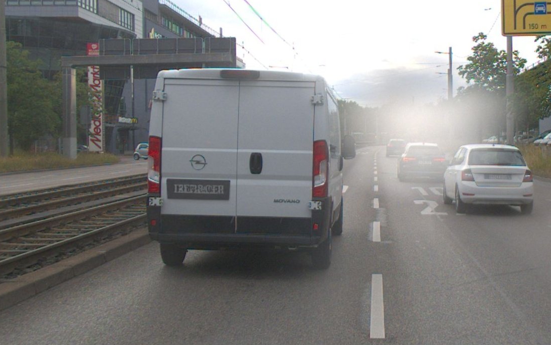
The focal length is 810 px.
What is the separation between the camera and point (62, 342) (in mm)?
6268

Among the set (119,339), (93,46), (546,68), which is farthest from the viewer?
(93,46)

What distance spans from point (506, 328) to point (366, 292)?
177 cm

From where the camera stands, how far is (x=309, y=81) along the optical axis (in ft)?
27.1

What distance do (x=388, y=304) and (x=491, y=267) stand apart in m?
2.59

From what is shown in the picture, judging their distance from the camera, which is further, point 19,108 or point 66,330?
point 19,108

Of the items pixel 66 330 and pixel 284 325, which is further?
pixel 284 325

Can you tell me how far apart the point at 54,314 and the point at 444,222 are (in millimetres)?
8994

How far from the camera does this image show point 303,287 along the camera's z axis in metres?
8.23

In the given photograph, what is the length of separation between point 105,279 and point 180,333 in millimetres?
2562

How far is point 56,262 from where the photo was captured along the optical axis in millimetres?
10162

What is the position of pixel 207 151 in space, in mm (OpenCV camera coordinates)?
(-681, -207, 8356)

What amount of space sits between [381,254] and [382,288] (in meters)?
2.47

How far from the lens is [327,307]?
7.52 meters

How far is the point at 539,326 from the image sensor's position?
21.5 feet

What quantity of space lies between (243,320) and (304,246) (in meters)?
1.50

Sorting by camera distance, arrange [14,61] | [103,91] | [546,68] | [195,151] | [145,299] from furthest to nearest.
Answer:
1. [103,91]
2. [14,61]
3. [546,68]
4. [195,151]
5. [145,299]

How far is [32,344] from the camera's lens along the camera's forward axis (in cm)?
620

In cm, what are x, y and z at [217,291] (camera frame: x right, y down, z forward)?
(-56, 112, 821)

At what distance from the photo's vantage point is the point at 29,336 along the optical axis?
21.3 feet

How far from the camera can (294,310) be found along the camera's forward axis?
7838 mm

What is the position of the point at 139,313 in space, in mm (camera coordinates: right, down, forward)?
(-1155, 1150, 7201)

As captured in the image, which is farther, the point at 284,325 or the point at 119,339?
the point at 284,325
